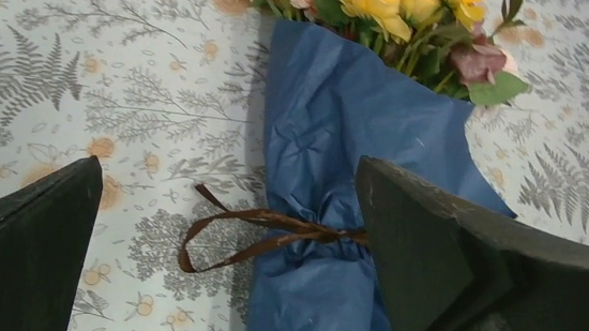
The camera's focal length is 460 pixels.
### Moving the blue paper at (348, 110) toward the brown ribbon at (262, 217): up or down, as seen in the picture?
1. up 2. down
2

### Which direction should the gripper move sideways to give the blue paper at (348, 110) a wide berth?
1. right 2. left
2

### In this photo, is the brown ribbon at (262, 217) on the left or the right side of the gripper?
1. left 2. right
2

